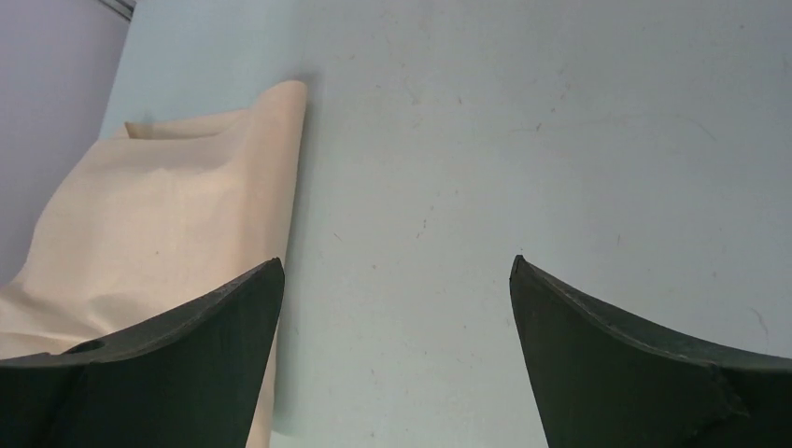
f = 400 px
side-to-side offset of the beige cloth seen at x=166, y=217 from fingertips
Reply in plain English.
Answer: The left-right offset of the beige cloth seen at x=166, y=217 with respect to the end effector is 10.9 inches to the left.
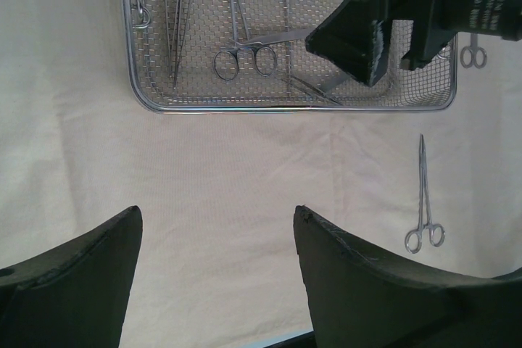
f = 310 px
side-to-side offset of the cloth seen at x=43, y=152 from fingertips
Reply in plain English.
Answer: The left-right offset of the cloth seen at x=43, y=152 with respect to the end effector is 6.0 inches to the left.
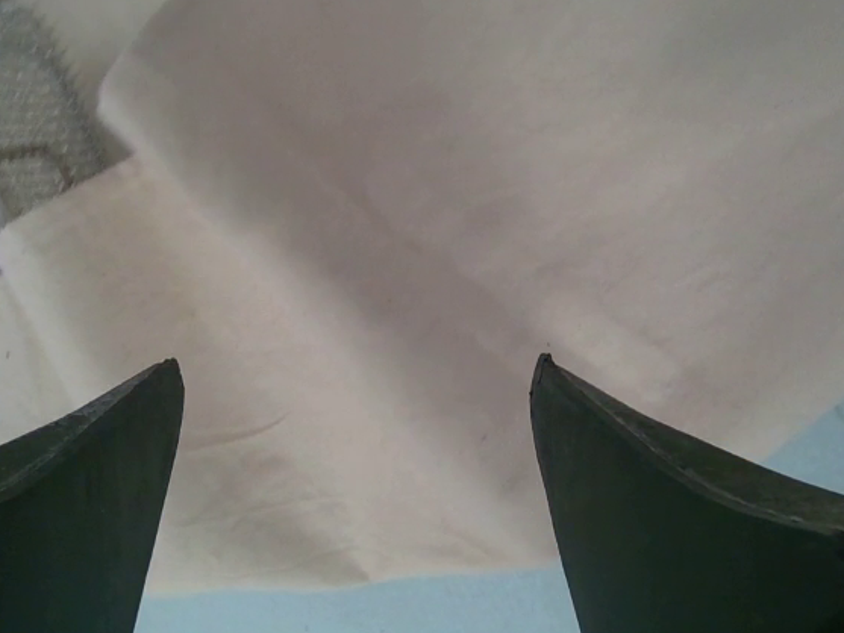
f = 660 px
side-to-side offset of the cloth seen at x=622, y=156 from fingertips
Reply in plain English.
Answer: The left-right offset of the cloth seen at x=622, y=156 with respect to the end effector is 3.2 inches to the right.
